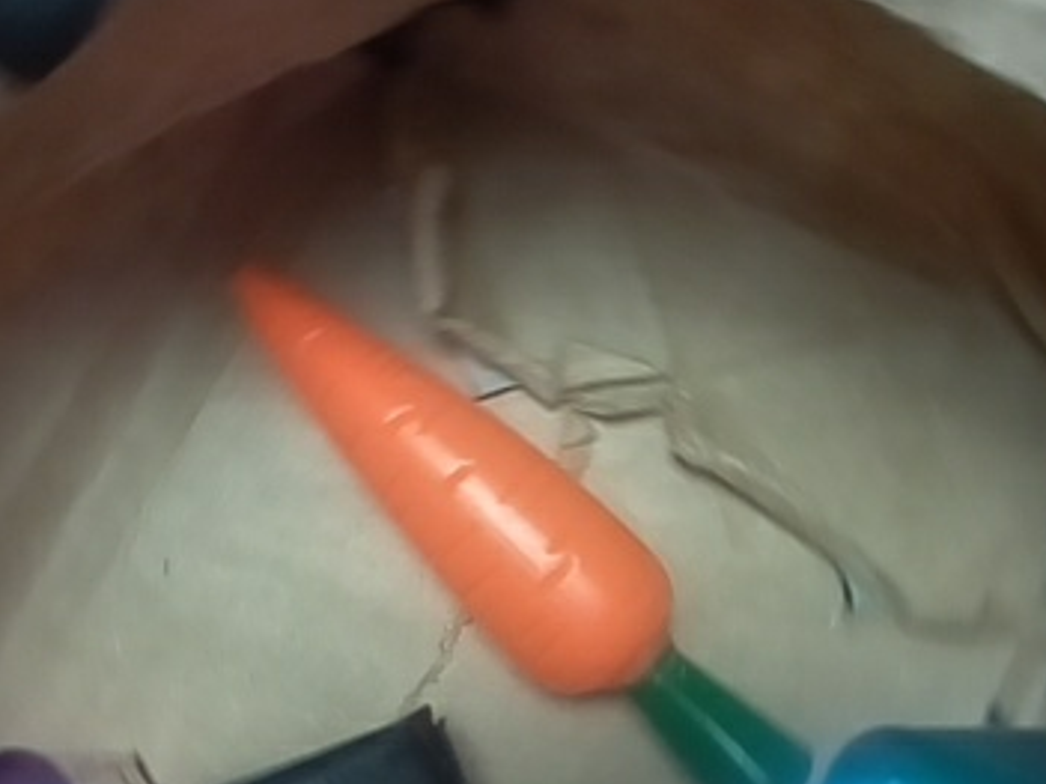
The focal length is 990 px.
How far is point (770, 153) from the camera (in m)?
0.185
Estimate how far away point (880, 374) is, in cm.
18.3
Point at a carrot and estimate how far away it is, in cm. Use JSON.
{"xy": [546, 570], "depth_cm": 15.8}
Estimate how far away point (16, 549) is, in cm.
17.6
